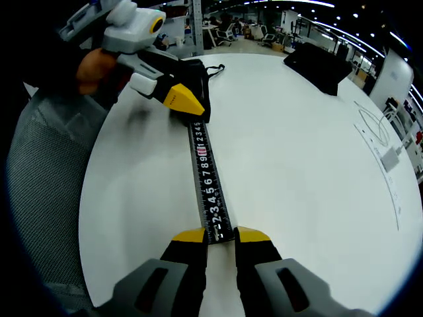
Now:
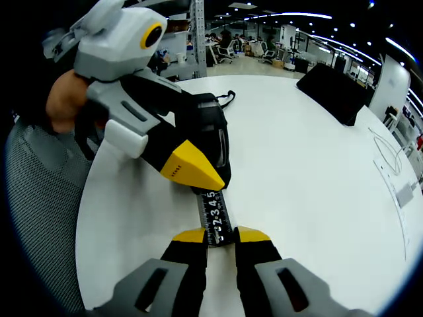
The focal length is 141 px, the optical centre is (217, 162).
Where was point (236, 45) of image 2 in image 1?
[235, 28]
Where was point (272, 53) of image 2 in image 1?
[272, 36]
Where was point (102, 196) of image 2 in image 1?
[113, 142]
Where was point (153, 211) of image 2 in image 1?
[155, 141]
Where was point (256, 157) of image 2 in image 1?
[236, 106]
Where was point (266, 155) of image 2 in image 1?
[244, 105]
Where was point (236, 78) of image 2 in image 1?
[229, 56]
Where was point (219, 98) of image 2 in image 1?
[209, 68]
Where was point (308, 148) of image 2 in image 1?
[284, 103]
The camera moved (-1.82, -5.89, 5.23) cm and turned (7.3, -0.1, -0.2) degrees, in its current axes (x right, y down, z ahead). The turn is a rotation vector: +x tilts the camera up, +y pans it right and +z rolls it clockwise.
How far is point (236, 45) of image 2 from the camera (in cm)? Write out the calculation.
In image 1: (235, 28)
Lens distortion: too large to triangulate
Depth: about 350.9 cm
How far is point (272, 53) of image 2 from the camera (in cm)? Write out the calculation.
In image 1: (272, 36)
Lens distortion: too large to triangulate
Depth: about 338.1 cm
